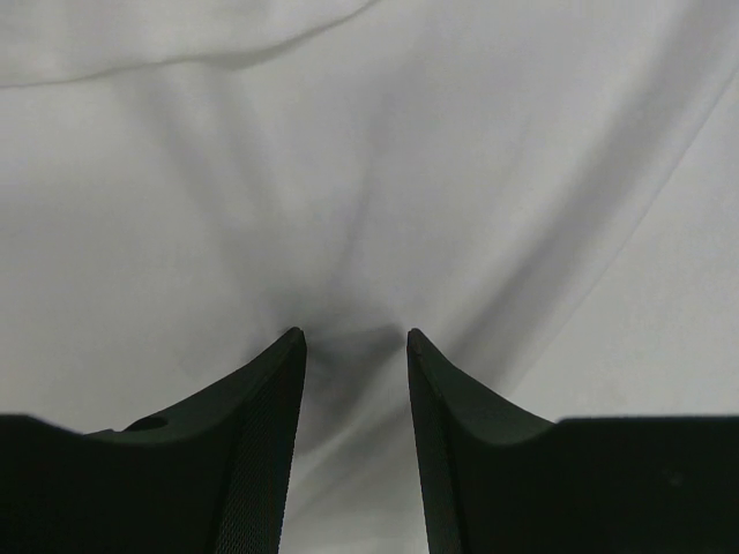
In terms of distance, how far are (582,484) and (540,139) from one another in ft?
0.461

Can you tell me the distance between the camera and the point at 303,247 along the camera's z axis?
0.146m

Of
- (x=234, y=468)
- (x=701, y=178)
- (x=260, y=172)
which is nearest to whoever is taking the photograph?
(x=234, y=468)

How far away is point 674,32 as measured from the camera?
15.0 centimetres

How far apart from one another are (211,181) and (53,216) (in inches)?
1.84

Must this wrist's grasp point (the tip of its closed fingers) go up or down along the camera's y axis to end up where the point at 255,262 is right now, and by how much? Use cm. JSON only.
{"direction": "up", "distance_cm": 2.5}

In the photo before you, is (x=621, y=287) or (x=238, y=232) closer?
(x=238, y=232)

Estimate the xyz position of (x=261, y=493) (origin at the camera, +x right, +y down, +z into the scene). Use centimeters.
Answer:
(-2.2, 4.2, 8.9)

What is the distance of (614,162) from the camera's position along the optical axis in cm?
15.7

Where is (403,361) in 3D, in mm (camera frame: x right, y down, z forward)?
(11, 28, 162)

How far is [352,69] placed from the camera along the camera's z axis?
136mm

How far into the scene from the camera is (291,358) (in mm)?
120

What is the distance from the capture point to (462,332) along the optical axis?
0.163 meters

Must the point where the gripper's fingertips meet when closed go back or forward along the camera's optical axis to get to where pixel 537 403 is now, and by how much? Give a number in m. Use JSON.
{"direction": "forward", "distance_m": 0.027}

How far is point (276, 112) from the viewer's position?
0.444 ft

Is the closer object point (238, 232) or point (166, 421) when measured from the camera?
point (166, 421)

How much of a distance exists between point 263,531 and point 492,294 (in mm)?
106

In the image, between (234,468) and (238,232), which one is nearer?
(234,468)

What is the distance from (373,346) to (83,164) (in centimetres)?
10.5

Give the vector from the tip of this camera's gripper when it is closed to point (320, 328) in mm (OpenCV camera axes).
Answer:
(-11, -3, 4)

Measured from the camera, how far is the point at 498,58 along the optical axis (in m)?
0.142

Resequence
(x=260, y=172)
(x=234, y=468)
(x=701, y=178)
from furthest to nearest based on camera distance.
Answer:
(x=701, y=178) > (x=260, y=172) > (x=234, y=468)

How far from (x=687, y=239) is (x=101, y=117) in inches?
8.04

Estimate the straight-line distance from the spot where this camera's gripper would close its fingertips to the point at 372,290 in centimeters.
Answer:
1.8

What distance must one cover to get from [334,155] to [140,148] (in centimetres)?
5.7

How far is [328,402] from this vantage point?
0.527 feet

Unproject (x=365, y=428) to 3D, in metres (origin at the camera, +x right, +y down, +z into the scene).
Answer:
(-0.003, 0.054, 0.166)
